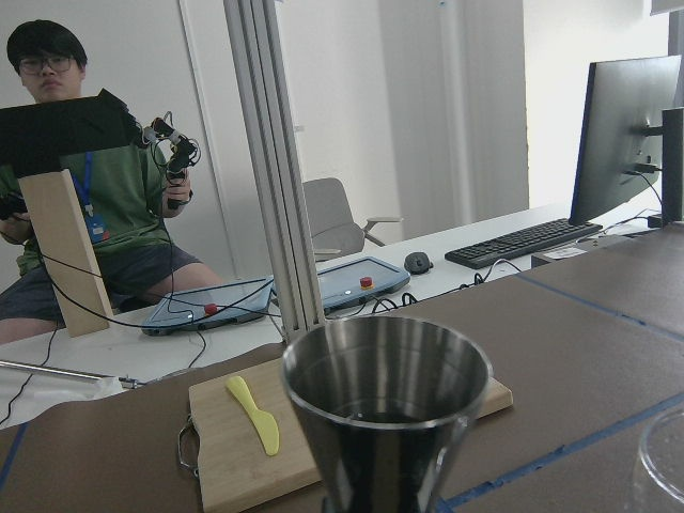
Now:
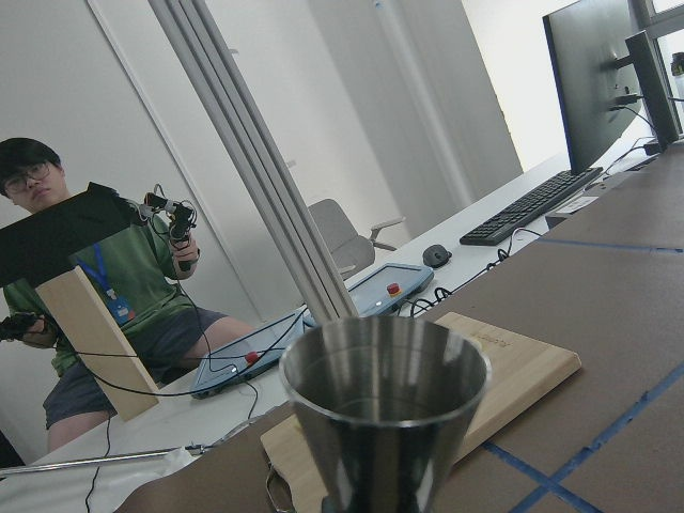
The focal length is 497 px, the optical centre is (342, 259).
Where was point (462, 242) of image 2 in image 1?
[446, 257]
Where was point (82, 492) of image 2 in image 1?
[9, 394]
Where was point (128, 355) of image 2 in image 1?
[93, 273]
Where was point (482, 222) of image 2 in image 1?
[472, 244]
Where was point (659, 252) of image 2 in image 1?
[623, 320]
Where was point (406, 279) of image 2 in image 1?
[382, 277]
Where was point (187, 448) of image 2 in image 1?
[121, 379]
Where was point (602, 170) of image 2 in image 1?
[601, 228]
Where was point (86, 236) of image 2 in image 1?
[81, 145]
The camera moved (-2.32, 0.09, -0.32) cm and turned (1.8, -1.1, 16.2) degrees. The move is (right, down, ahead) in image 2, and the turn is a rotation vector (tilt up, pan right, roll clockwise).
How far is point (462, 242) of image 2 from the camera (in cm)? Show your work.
Same point in image 1: (446, 257)
Lens distortion: small
Corrected for the turn = (446, 257) rotated by (-1.8, 1.1, -16.2) degrees = (453, 242)
Shift in x = 453 - 462 = -9 px, too small to triangulate
Depth by eye ≈ 137.0 cm
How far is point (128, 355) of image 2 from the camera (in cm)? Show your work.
Same point in image 1: (93, 273)
Lens distortion: small
Corrected for the turn = (93, 273) rotated by (-1.8, 1.1, -16.2) degrees = (120, 355)
Shift in x = 120 - 128 = -8 px, too small to triangulate
Depth by eye ≈ 122.2 cm
